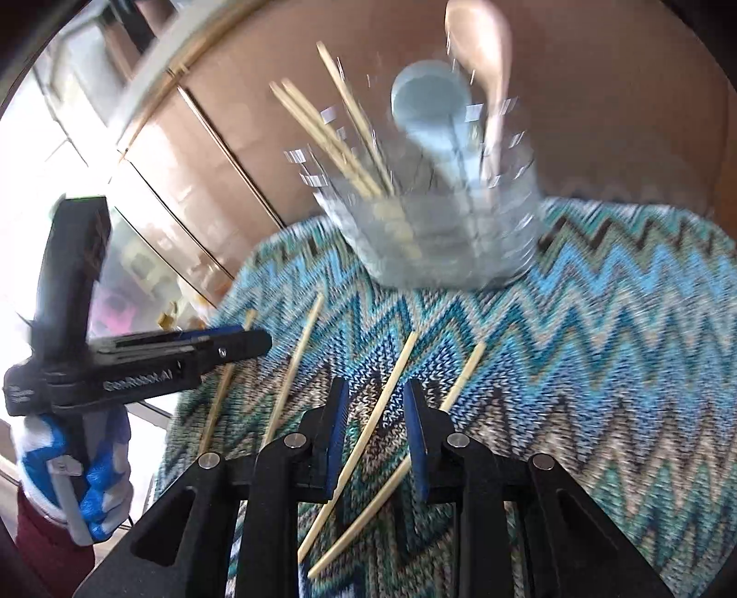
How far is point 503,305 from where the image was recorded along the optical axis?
0.602ft

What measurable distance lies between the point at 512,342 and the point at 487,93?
0.500ft

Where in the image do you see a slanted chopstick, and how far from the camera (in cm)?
[368,433], 17.0 cm

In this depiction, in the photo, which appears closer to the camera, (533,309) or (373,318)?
(533,309)

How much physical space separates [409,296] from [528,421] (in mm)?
127

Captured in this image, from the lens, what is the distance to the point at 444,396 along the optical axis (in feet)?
0.550

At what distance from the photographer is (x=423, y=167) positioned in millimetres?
148

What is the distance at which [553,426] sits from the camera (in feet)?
0.421

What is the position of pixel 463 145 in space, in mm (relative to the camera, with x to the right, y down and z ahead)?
(49, -93, 133)

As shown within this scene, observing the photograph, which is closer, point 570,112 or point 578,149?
point 570,112

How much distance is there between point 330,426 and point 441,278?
144 mm

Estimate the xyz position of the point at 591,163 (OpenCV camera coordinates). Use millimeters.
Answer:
(193, -134, 172)

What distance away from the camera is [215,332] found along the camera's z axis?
182mm

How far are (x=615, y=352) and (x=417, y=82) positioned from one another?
0.196 metres

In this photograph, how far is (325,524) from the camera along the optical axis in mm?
145

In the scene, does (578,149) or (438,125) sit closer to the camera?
(438,125)

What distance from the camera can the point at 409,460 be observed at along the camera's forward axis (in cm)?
15.1

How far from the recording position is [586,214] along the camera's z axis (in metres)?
0.188
